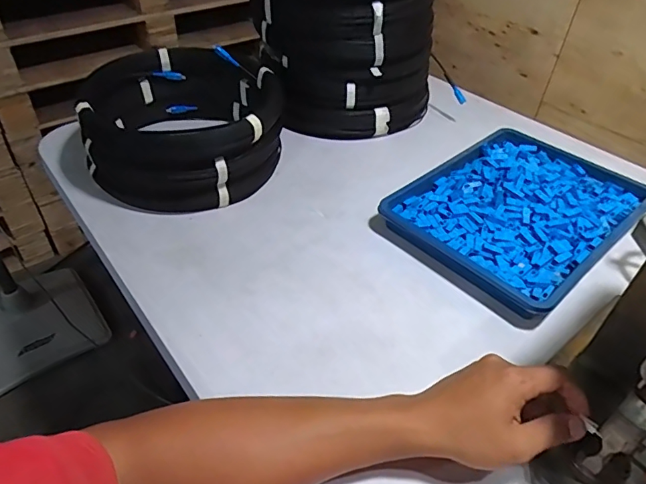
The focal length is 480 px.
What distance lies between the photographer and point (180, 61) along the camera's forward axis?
0.748m

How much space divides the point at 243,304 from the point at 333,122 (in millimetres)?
392

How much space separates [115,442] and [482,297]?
0.418 m

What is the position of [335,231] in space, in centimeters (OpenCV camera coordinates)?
(1.7, -1.4, 64.8)

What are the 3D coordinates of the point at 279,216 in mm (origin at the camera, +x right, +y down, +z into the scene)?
(-62, -36, 666)

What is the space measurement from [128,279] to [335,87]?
43.7 cm

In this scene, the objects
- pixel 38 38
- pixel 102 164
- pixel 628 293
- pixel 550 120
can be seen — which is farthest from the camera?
pixel 38 38

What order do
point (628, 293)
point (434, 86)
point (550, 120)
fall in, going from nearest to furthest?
point (628, 293) → point (434, 86) → point (550, 120)

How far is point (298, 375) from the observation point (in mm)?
479

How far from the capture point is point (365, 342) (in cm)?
52.1

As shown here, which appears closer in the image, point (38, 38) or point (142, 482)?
point (142, 482)

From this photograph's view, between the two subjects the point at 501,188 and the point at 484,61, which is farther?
the point at 484,61

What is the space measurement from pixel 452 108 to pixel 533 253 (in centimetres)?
36.9

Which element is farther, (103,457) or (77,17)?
(77,17)

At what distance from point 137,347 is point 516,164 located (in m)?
1.141

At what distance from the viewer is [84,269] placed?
1.601 metres

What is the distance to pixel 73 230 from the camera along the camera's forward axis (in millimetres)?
1509

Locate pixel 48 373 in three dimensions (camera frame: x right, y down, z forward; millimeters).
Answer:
(-741, 355, 1248)

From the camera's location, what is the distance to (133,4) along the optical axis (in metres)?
1.275

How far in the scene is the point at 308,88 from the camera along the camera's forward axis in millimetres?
774

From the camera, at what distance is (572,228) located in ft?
2.040

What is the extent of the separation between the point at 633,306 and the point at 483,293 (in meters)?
0.168

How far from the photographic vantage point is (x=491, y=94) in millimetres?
1031
